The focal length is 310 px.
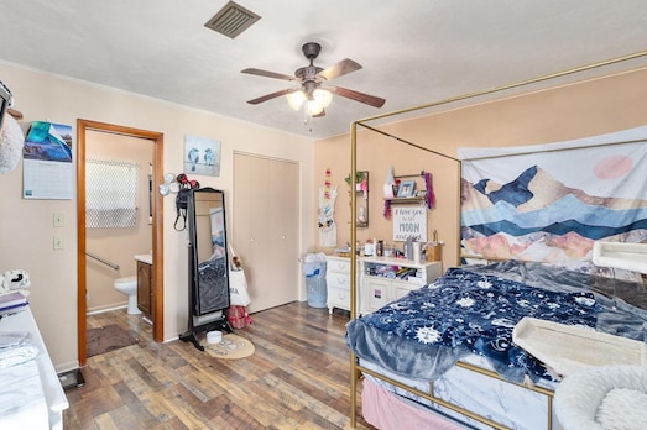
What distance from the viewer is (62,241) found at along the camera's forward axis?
7.77ft

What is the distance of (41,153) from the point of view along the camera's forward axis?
2243 millimetres

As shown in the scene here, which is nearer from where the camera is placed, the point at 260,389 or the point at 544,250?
the point at 260,389

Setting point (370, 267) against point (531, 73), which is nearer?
point (531, 73)

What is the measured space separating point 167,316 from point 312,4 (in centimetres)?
292

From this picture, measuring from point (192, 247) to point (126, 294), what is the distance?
5.07ft

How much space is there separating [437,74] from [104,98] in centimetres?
281

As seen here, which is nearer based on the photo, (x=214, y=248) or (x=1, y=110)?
(x=1, y=110)

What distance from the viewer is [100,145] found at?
3.77m

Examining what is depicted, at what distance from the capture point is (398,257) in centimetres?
364

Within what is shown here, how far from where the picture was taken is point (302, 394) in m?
2.19

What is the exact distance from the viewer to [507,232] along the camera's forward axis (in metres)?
3.08

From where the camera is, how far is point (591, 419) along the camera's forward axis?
48 cm

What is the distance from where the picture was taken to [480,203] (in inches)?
128

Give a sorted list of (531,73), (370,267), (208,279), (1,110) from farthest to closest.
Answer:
(370,267), (208,279), (531,73), (1,110)

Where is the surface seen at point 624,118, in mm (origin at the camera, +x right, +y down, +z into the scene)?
(2343, -763, 2673)

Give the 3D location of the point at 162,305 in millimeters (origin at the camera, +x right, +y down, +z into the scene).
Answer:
(-1585, 891, 2934)

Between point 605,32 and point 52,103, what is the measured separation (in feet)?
12.7

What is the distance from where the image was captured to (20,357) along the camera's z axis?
87cm

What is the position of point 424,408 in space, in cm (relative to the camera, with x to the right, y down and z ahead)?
(50, 98, 164)

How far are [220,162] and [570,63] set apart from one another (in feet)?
10.4

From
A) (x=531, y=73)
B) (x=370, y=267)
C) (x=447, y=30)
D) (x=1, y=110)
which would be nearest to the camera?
(x=1, y=110)

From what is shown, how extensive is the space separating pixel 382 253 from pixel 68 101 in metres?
3.41
